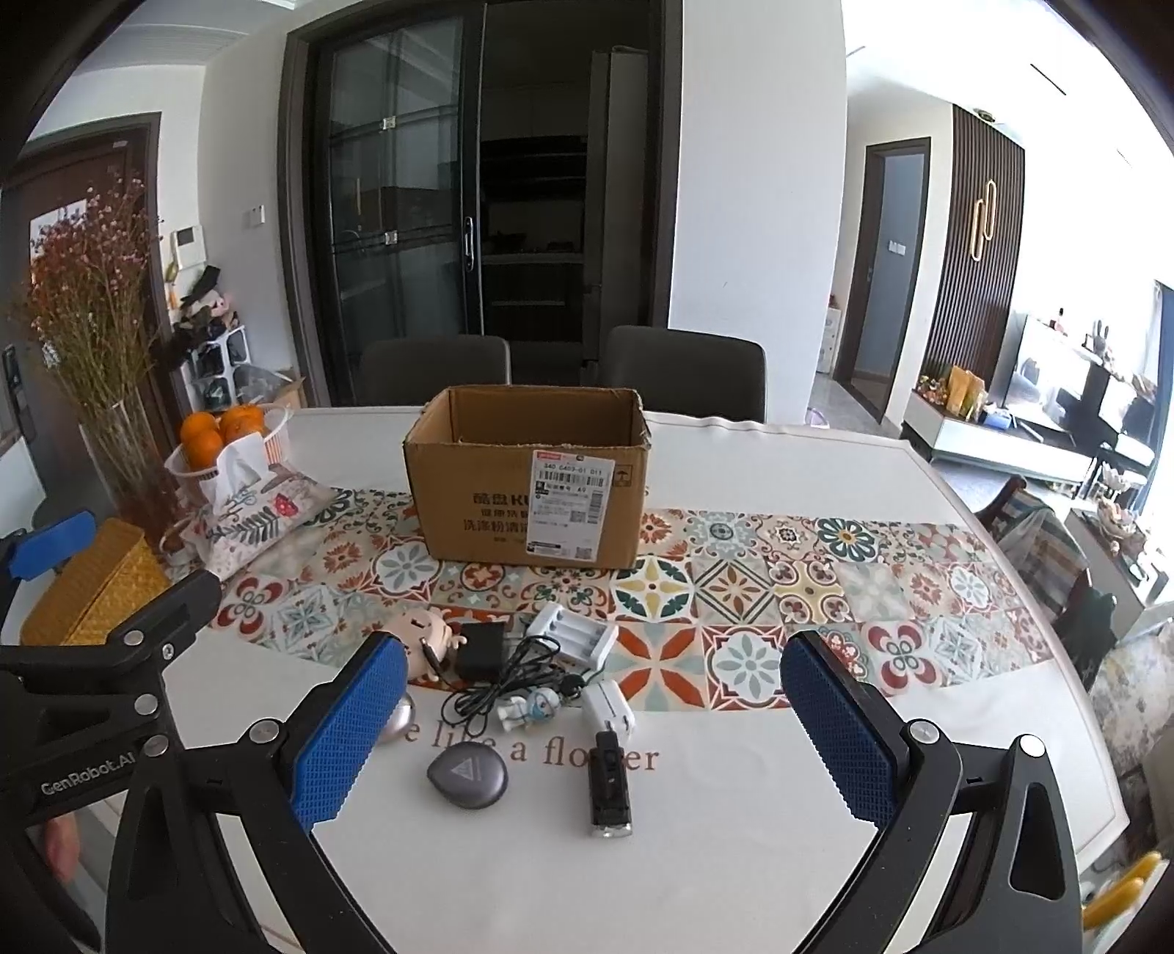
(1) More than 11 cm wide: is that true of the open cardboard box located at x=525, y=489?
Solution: Yes
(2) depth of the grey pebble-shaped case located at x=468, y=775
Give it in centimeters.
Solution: 27.5 cm from the camera.
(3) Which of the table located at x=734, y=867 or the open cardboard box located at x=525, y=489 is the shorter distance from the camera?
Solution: The table, by the look of it.
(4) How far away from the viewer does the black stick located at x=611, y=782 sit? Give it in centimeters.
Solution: Maybe 27.1 cm.
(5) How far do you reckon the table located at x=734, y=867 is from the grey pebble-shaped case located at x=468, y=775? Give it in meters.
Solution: It comes to 0.207 m.
